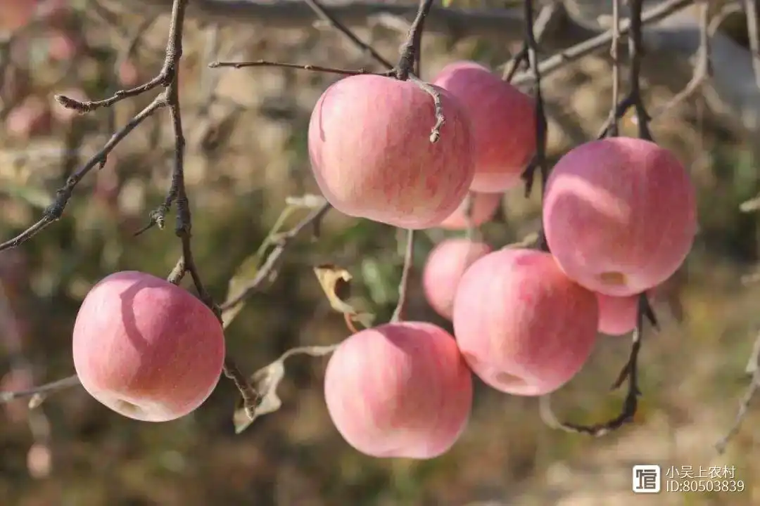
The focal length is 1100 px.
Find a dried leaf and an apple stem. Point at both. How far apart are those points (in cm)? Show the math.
Dried leaf: pixel (271, 384), depth ≈ 62.9 cm
Apple stem: pixel (404, 277), depth ≈ 60.8 cm
Offset in the image plane ≈ 9.8 cm
Depth offset = 62.9 − 60.8 = 2.1 cm
Straight-line distance = √(offset in the image plane² + depth offset²) = √(9.8² + 2.1²) = 10.0 cm
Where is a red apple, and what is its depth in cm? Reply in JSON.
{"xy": [389, 151], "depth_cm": 47.6}
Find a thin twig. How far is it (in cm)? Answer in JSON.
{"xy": [290, 66], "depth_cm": 47.3}
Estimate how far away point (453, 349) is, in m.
0.592
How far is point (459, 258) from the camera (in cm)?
67.8
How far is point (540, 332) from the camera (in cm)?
54.9
